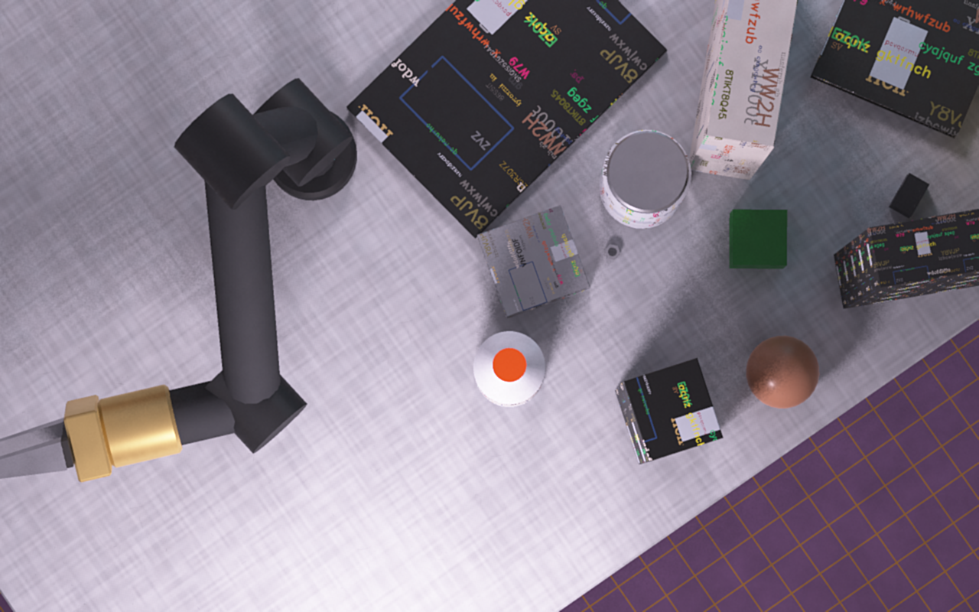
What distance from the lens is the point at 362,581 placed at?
2784mm

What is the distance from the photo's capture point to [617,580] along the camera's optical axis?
3.495 meters

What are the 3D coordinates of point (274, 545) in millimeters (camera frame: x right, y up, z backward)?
(-199, -220, -2787)

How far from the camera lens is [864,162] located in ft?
9.207

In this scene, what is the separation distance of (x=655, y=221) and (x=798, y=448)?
828mm

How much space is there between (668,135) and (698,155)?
125mm

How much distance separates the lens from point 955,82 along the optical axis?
2.793 m

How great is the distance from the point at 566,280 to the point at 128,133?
16.94 inches

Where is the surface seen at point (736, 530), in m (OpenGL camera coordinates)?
(0.286, -0.260, -3.498)

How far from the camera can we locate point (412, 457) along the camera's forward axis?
279.1cm

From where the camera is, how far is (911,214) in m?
2.782

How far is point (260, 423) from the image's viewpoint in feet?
8.598

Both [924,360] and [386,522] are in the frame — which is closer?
[386,522]

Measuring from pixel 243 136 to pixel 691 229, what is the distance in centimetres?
54.6

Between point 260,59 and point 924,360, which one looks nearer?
point 260,59

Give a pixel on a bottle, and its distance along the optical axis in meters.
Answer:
(509, 369), 2.649 meters

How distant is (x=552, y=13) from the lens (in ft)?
9.207

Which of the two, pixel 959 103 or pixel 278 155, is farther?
pixel 959 103

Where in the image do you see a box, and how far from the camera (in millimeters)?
(533, 262), 2775 millimeters
